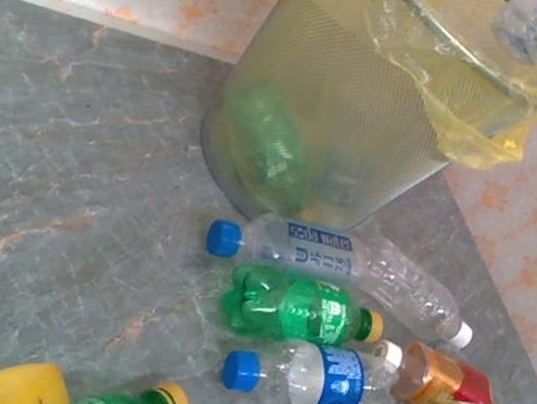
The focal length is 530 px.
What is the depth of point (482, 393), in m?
0.531
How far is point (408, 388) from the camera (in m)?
0.513
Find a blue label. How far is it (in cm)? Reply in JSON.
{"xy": [342, 365], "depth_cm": 44.2}
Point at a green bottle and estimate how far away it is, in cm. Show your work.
Pixel: (273, 304)
Edges: (299, 339), (306, 277)
Size in pixels = sqrt((306 - 299)**2 + (339 - 277)**2) = 62 px
True size ~ 5.3 cm
Distance = focal length * true size / size in pixels = 530 * 5.3 / 62 = 45.3 cm
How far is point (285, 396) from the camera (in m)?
0.425
